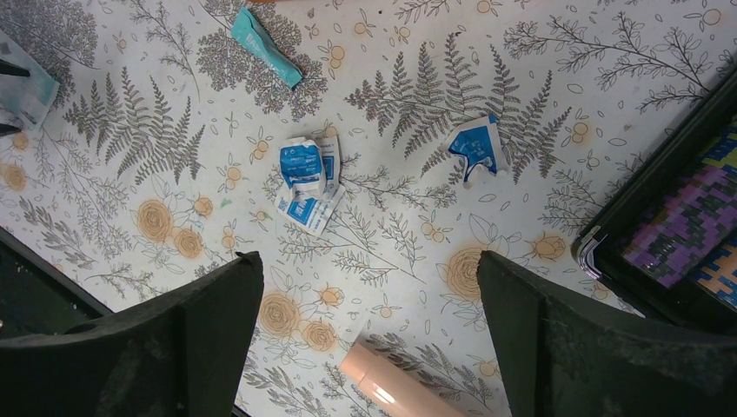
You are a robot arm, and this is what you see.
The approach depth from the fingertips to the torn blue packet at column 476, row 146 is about 124 millimeters.
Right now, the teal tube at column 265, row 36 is 226 millimeters from the gripper tips.
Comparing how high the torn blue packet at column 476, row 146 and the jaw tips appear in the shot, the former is higher.
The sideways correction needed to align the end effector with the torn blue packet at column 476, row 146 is 74 millimeters to the right.
